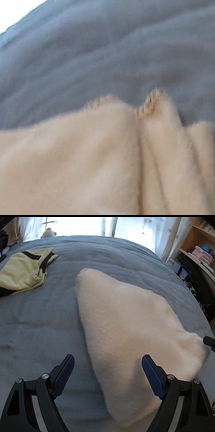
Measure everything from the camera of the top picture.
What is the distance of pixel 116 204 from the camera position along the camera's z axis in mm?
190

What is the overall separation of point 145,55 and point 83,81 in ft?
0.39

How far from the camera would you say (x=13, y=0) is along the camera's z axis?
45.93 inches

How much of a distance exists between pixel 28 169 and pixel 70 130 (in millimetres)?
61

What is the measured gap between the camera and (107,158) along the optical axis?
0.23 meters

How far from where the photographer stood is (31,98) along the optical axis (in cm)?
51.1

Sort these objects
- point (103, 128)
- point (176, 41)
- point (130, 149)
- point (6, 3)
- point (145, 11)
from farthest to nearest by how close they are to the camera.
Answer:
point (6, 3)
point (145, 11)
point (176, 41)
point (103, 128)
point (130, 149)

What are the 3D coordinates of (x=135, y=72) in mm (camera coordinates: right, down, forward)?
(42, -56, 396)

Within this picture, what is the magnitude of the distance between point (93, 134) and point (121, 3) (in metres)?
0.45

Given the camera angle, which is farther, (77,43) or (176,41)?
(77,43)

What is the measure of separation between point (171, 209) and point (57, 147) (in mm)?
134

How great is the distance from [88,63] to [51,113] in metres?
0.12

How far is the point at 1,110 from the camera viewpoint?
0.56 metres

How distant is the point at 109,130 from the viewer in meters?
0.25

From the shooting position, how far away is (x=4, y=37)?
101.7 centimetres

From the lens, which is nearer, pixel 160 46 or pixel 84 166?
pixel 84 166

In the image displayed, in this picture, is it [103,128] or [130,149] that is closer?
[130,149]

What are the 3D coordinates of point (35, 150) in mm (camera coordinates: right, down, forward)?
(-78, 44, 263)

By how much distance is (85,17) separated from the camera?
63.6 centimetres

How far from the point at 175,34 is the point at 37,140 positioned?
28.7 centimetres

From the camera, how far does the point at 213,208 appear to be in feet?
0.58

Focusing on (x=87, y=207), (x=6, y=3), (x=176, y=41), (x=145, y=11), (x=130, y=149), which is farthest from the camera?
(x=6, y=3)

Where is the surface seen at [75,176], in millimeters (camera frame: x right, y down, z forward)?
(-30, 64, 229)
